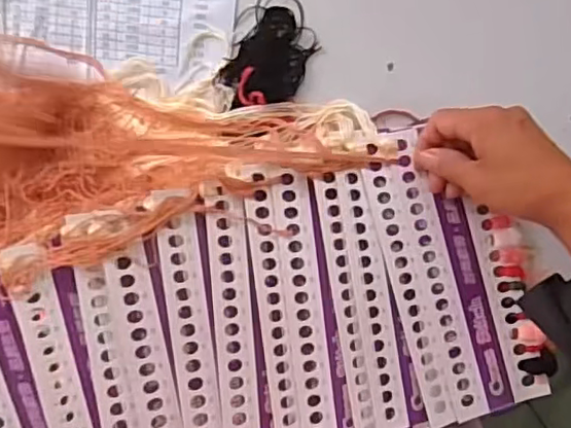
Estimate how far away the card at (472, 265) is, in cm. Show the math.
Endpoints: (421, 122), (498, 411)
Real size ≈ 24.7 cm
Size in the image = √((498 - 421)² + (411 - 122)²) = 299 px
Focal length ≈ 610 px
Distance from the camera = focal length × real size / size in the image = 610 × 24.7 / 299 = 50.4 cm
